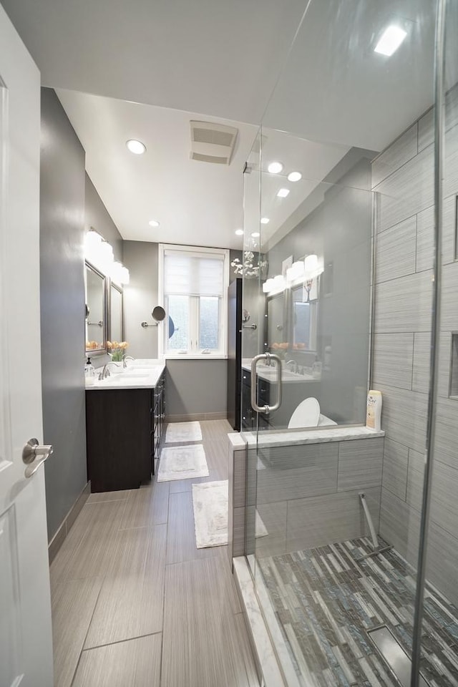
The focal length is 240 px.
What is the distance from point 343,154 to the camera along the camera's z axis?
4.31 ft

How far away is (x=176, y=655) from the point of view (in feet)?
3.13

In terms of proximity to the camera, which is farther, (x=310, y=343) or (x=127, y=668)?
(x=310, y=343)

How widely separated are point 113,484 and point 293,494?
158 cm

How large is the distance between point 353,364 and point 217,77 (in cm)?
154

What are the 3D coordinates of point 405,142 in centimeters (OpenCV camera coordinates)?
(68, -78, 92)

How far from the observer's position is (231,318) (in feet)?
11.5

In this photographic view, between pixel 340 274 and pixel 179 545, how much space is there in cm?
192

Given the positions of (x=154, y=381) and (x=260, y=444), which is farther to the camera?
(x=154, y=381)

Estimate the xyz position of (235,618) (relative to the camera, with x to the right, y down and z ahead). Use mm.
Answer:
(28, 1252, 1079)

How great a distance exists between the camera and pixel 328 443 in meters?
1.25

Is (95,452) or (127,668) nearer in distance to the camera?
(127,668)

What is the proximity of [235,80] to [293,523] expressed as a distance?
7.02 feet

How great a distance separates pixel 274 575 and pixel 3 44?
2098mm

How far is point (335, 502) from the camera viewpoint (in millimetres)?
1185

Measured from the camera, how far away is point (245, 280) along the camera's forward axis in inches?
92.2

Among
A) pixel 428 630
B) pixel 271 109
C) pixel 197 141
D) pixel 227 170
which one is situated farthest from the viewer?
pixel 227 170

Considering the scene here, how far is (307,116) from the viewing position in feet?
3.98

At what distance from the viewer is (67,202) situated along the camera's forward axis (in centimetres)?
159

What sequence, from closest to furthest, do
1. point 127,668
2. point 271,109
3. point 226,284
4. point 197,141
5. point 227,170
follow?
point 127,668, point 271,109, point 197,141, point 227,170, point 226,284

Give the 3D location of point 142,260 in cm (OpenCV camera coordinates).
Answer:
(-132, -128, 363)

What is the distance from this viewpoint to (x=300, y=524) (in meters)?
1.21

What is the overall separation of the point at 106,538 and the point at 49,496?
48 cm
